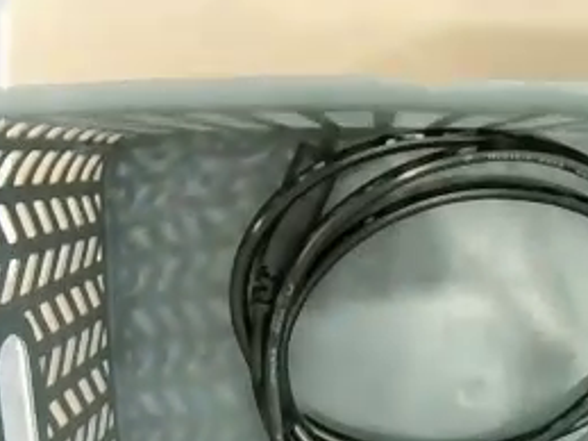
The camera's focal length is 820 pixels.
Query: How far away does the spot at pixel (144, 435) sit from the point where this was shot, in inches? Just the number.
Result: 12.5
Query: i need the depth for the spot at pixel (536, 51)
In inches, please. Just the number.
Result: 11.5
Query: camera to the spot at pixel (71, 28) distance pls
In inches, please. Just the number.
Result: 12.2
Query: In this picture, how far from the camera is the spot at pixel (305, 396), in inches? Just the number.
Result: 12.2
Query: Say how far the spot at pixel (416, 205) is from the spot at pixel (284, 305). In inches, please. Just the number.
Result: 2.3
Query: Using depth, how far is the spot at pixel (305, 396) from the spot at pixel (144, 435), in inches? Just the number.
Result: 2.7
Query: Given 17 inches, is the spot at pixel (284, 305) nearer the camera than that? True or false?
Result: true
